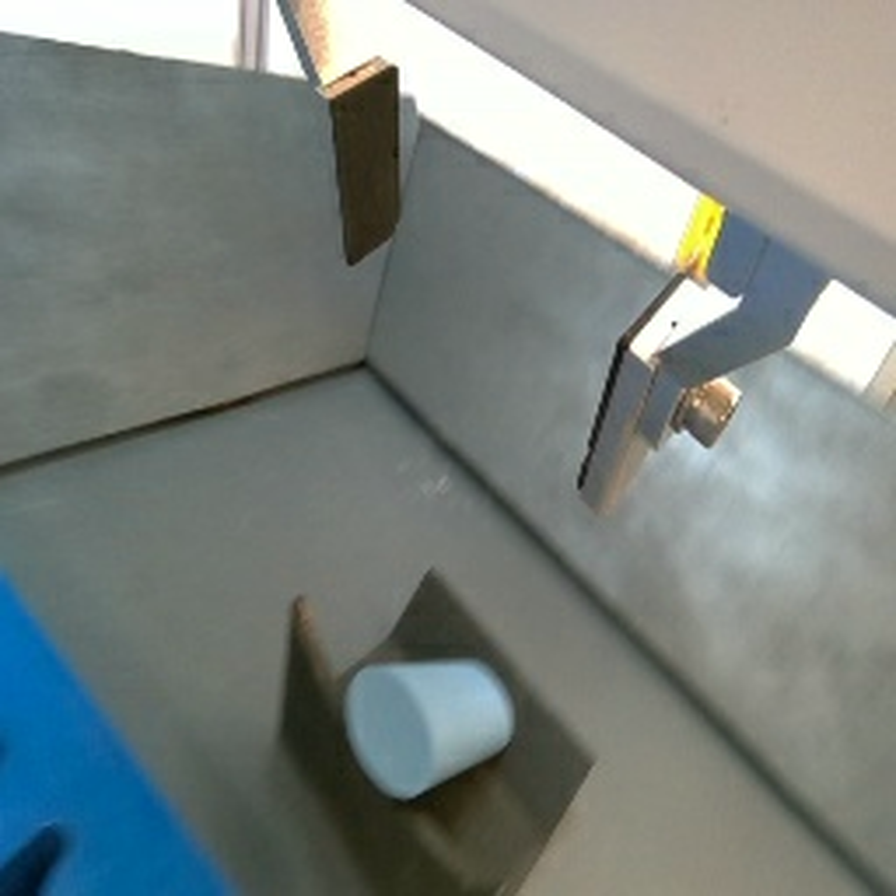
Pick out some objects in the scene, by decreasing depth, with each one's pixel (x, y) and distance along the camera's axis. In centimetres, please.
brown metal bracket: [481, 834]; 26.6 cm
light blue cup: [411, 726]; 20.7 cm
blue plastic box: [78, 817]; 18.8 cm
brown metal bracket: [362, 103]; 13.3 cm

